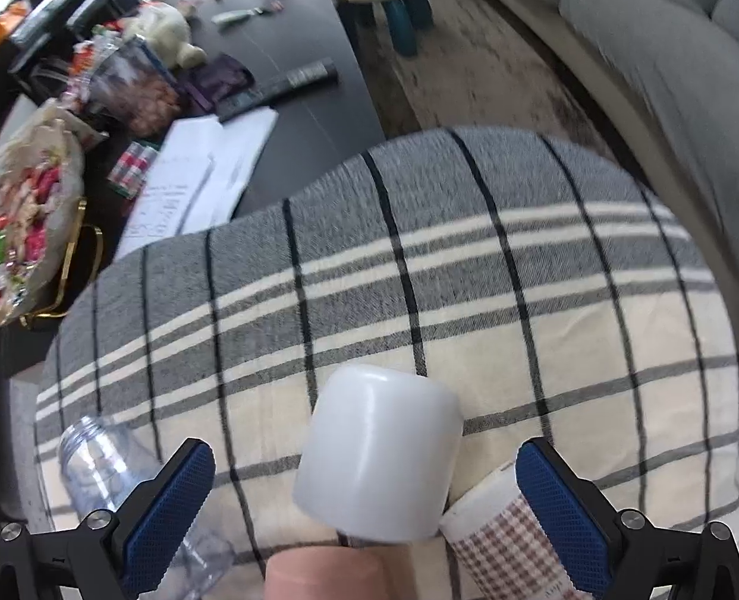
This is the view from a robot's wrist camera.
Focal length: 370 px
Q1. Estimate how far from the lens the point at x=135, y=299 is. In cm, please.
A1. Approximately 23.5 centimeters.

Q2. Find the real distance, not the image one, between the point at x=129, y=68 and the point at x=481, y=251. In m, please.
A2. Roughly 0.493 meters.

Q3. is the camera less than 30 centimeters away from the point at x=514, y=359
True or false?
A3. True.

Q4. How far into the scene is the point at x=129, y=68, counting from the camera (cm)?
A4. It's about 33.5 centimeters away.

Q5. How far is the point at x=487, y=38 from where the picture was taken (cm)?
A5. Close to 91.8 centimeters.

